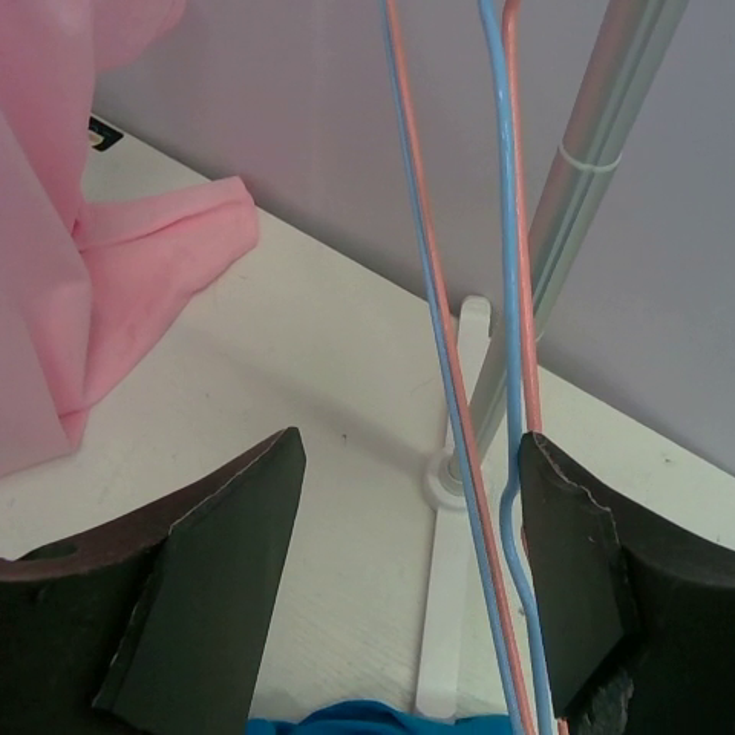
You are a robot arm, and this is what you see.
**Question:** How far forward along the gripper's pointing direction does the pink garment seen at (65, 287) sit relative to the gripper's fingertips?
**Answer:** The pink garment seen at (65, 287) is 0.26 metres ahead.

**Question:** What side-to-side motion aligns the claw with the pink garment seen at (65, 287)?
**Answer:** Something like 0.28 metres left.

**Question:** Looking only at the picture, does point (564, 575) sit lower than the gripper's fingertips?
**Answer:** Yes.

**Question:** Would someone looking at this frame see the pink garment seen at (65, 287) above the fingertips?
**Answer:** Yes.

